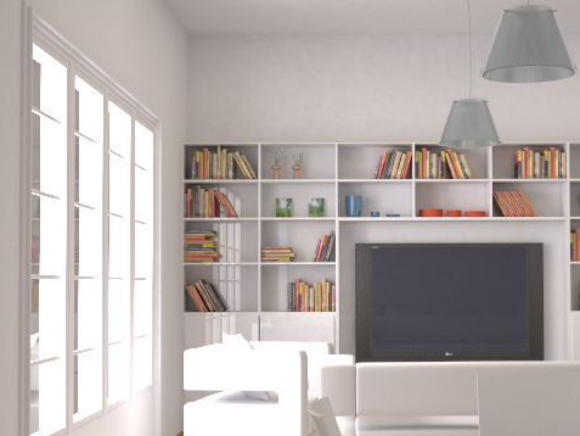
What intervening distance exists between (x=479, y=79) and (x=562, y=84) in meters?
0.75

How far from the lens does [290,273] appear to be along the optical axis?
9589 millimetres

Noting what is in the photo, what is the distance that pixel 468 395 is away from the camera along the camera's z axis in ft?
17.7

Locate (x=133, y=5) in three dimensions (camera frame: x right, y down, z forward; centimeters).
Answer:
(-105, -142, 736)

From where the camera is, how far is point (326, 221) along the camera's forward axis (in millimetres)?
9541

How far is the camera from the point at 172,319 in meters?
8.83

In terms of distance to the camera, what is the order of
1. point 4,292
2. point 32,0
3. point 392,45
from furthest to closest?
point 392,45, point 32,0, point 4,292

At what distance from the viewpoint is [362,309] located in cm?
945

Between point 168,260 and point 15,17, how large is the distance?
407cm

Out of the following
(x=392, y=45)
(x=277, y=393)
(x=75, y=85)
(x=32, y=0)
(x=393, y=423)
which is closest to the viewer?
(x=32, y=0)

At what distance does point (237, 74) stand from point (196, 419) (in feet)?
12.8

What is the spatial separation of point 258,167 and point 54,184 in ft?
12.9

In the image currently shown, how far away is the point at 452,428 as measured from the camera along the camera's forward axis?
17.8 ft

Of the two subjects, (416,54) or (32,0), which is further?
(416,54)

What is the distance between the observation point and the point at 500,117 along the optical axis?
9.66 metres

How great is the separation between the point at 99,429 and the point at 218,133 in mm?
4060

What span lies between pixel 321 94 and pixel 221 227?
4.90 ft

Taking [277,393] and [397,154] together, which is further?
[397,154]

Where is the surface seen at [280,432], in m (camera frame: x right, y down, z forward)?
(-0.06, 1.35, 6.75)

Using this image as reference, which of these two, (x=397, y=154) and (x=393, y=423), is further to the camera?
(x=397, y=154)

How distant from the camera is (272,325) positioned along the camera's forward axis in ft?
30.4

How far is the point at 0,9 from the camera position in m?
4.61

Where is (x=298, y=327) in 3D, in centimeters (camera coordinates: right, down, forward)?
(8, 94, 926)
